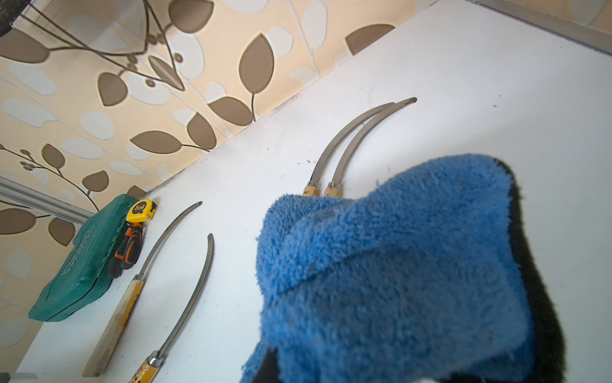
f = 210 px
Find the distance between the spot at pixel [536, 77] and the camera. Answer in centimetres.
23.4
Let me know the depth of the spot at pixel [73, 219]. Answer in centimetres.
68.9
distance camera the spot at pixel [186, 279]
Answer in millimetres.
355
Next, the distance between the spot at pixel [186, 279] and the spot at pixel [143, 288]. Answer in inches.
5.1
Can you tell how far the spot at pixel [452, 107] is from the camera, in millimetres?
269
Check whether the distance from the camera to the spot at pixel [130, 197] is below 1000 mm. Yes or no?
Yes.
